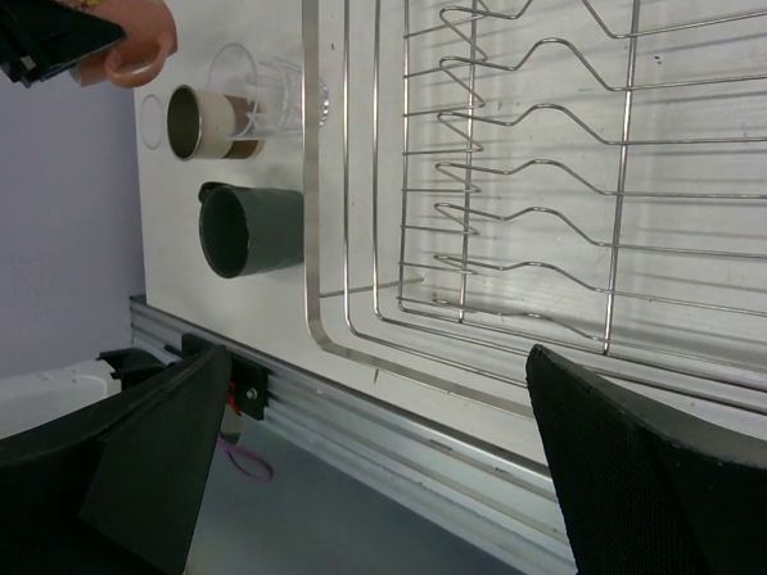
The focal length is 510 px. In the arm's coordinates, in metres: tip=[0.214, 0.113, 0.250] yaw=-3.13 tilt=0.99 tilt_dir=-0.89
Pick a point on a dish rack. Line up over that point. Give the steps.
Dish rack: pixel (541, 164)
Spot straight below the gripper: (632, 259)
Error right in the image ≈ -0.065 m
Error up in the image ≈ 0.062 m
Image right, in the arm's axes = (cos(yaw), sin(yaw)) = (cos(-3.13), sin(-3.13)) = (-1.000, -0.012)
Image up, in the arm's axes = (-sin(yaw), cos(yaw)) = (0.012, -1.000)
Move = error right · image right + error up · image up = -0.065 · (-1.000, -0.012) + 0.062 · (0.012, -1.000) = (0.066, -0.061) m
Target = tip + move = (0.214, 0.113) + (0.066, -0.061) = (0.280, 0.052) m
Distance to move = √(0.066² + (-0.061)²) = 0.090 m
Lined up before moving (within 0.02 m)? 0.090 ≥ 0.02, so no
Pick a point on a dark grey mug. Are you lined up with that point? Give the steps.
Dark grey mug: pixel (249, 225)
Spot straight below the gripper: (632, 259)
Error right in the image ≈ -0.300 m
Error up in the image ≈ 0.013 m
Image right, in the arm's axes = (cos(yaw), sin(yaw)) = (cos(-3.13), sin(-3.13)) = (-1.000, -0.012)
Image up, in the arm's axes = (-sin(yaw), cos(yaw)) = (0.012, -1.000)
Move = error right · image right + error up · image up = -0.300 · (-1.000, -0.012) + 0.013 · (0.012, -1.000) = (0.300, -0.009) m
Target = tip + move = (0.214, 0.113) + (0.300, -0.009) = (0.514, 0.104) m
Distance to move = √(0.300² + (-0.009)²) = 0.300 m
Lined up (within 0.02 m)? 0.300 ≥ 0.02, so no
